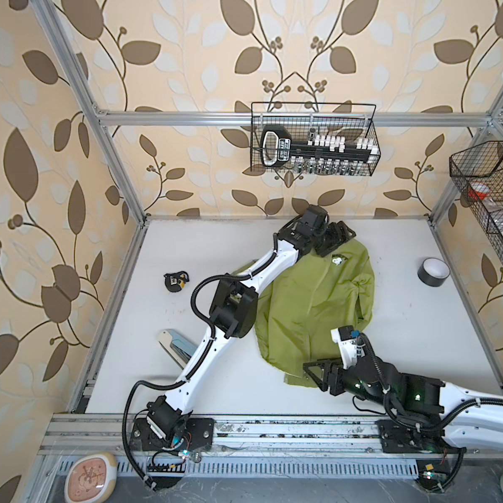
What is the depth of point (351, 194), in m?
1.19
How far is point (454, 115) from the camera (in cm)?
93.6
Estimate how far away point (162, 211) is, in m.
1.25
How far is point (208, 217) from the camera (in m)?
1.24
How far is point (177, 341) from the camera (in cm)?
87.7
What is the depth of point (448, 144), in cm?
101.4
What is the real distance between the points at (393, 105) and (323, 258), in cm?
50.2
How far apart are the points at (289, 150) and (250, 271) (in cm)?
37.3
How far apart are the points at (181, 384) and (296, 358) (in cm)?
31.6
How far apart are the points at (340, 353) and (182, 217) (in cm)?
83.9
